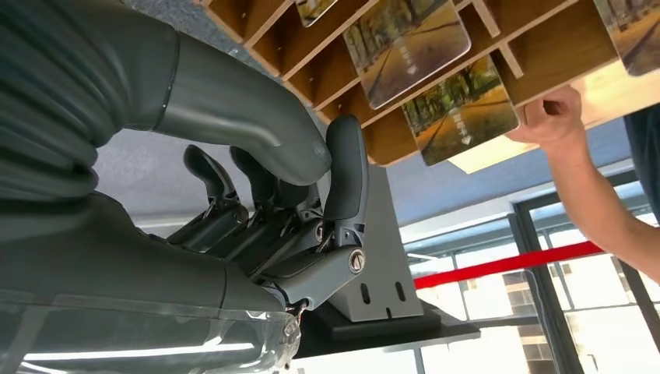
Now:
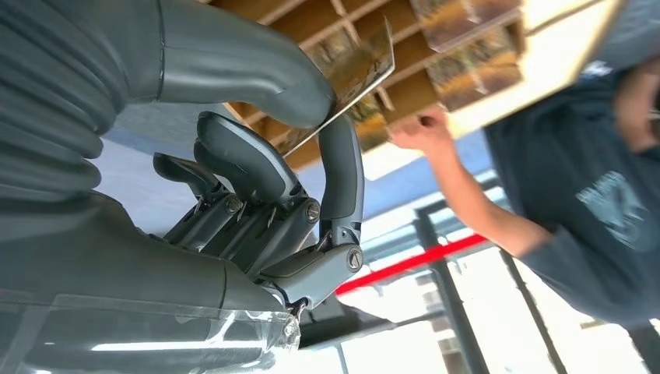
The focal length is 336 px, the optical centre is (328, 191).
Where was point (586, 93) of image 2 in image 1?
out of view
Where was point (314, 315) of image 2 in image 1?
[391, 313]
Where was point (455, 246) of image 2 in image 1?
[563, 252]
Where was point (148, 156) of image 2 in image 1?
hidden
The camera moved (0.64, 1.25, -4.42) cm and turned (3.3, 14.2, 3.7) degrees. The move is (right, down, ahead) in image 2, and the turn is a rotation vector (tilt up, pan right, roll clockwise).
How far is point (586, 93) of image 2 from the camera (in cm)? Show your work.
Same point in image 1: out of view, so can't triangulate
Depth by eye ≈ 62.4 cm
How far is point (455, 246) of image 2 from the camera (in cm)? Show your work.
Same point in image 1: (563, 252)
Lens distortion: small
With the camera's turn undone = (563, 252) rotated by (-3.3, -14.2, -3.7) degrees = (461, 252)
Parallax in x = 461 - 455 = 6 px, too small to triangulate
Depth by eye ≈ 117.2 cm
